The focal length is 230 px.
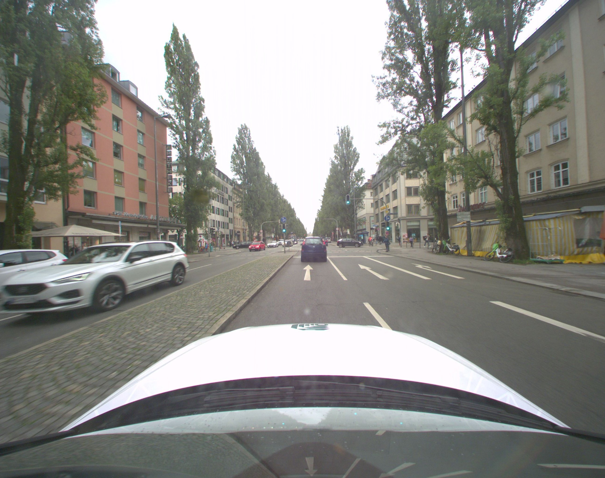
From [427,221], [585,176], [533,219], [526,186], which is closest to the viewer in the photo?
[533,219]

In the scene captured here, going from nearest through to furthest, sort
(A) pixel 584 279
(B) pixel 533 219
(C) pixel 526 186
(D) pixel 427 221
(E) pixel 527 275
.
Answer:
(A) pixel 584 279 < (E) pixel 527 275 < (B) pixel 533 219 < (C) pixel 526 186 < (D) pixel 427 221

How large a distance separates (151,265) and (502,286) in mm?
10545

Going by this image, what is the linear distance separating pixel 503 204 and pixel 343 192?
172ft

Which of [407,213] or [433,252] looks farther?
[407,213]

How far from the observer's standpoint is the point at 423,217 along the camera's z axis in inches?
1710

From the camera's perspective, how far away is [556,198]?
1471cm

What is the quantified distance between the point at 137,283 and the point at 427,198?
19851 millimetres

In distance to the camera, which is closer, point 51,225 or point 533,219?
point 533,219

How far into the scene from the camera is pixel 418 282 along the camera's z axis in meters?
7.43

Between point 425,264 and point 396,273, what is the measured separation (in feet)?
12.5

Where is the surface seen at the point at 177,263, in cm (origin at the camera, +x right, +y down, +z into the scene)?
(-460, 90, 809)

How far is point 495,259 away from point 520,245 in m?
1.44

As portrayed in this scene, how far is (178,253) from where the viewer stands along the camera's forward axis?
8358 millimetres

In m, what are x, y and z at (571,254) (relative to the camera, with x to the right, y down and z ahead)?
(12.27, 0.78, 10.50)

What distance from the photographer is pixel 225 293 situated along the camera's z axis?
5.90 meters

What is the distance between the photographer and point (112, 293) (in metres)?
5.49

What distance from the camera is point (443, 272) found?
31.7 feet

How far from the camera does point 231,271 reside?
1009 centimetres

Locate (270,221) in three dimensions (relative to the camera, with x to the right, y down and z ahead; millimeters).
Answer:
(-11263, -5141, 70998)

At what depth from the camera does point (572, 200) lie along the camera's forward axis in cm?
1472

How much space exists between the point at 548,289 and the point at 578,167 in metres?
14.6
